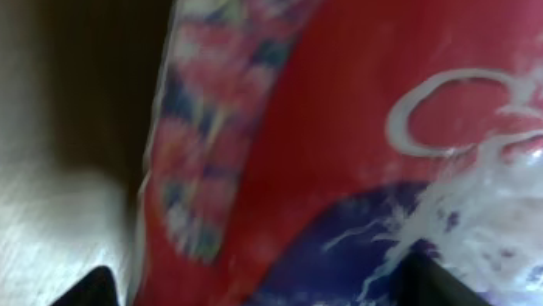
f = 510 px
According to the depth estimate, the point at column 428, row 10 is 80 mm from the camera.
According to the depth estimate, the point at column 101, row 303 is 79 mm from the camera.
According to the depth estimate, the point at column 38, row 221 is 119 mm from the camera.
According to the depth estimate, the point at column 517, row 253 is 96 mm from the camera.
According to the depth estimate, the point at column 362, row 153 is 82 mm from the camera.
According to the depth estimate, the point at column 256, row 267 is 81 mm from the camera.
